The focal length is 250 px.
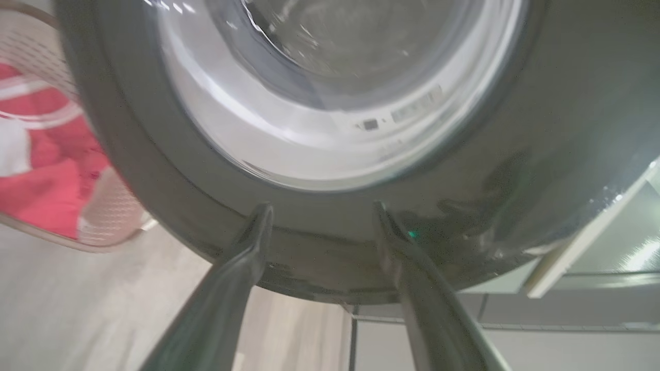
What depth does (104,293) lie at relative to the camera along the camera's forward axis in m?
0.45

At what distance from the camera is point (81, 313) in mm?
407

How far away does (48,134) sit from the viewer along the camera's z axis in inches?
12.73

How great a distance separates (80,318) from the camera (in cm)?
40.4

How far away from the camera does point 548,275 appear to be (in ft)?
1.30

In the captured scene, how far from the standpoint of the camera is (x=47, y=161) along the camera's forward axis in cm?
32.3
